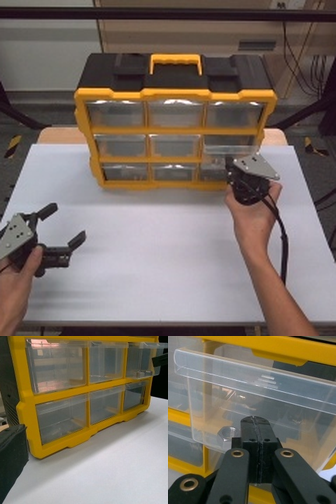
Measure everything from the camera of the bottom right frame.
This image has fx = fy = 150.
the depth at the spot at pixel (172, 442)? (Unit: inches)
8.4 in
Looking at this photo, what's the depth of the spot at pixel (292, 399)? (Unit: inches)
3.9 in
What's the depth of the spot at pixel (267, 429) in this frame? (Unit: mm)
92 mm
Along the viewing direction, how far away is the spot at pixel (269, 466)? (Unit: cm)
8.2 cm
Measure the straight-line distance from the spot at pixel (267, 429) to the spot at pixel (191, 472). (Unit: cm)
17.5 cm
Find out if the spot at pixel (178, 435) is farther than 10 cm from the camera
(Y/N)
Y
